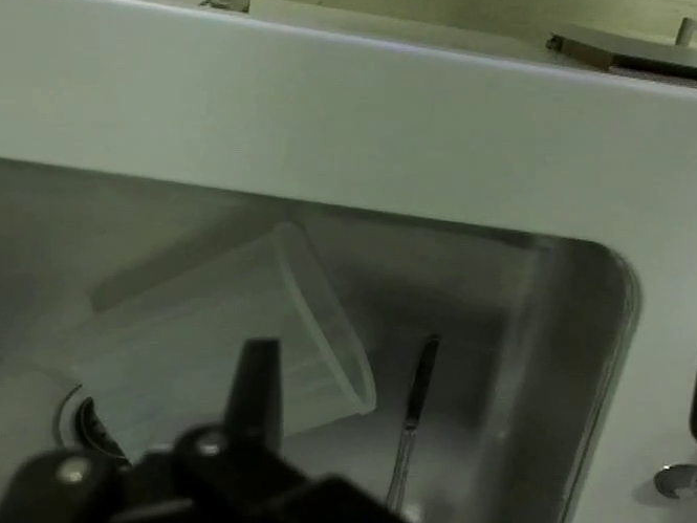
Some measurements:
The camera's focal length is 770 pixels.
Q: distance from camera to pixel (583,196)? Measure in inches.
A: It's 19.6in away.
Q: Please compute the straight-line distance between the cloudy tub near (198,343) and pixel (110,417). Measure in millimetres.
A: Somewhere around 118mm.
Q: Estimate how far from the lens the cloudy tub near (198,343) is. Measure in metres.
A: I'd estimate 0.594m.
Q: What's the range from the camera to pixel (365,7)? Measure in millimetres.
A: It's 1304mm away.
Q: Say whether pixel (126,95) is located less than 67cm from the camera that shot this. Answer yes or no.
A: Yes
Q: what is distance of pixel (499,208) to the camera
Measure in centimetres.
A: Around 49.6cm.
